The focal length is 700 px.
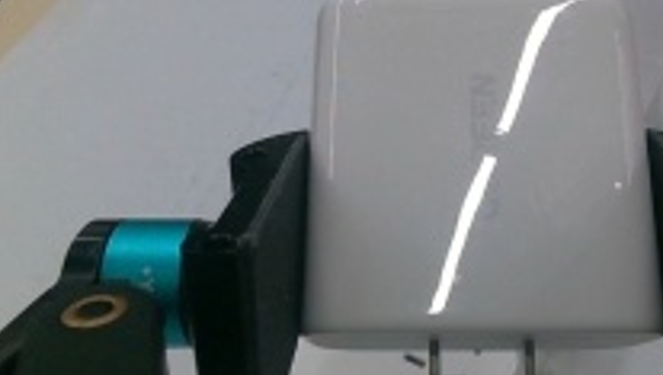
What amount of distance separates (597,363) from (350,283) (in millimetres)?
173

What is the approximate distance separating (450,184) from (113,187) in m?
0.287

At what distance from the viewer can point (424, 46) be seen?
0.097 meters

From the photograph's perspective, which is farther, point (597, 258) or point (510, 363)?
point (510, 363)

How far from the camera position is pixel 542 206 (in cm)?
8.7

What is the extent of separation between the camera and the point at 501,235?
8.8 cm

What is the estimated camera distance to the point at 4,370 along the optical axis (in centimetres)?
7.3

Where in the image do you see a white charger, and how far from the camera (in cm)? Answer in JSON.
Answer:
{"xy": [475, 171], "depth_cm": 9.0}

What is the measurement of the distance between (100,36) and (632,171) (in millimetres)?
406

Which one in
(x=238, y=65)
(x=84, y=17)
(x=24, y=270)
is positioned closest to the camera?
(x=24, y=270)

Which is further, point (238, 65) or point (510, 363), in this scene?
point (238, 65)

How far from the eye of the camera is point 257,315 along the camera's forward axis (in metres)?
0.076

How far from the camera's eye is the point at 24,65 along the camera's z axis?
1.442 ft

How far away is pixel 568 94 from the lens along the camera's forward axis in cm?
9.1

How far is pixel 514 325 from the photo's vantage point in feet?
0.282

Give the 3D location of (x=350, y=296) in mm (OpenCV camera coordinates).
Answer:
(3, 14, 91)

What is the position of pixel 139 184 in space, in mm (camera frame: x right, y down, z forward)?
(-92, -2, 349)
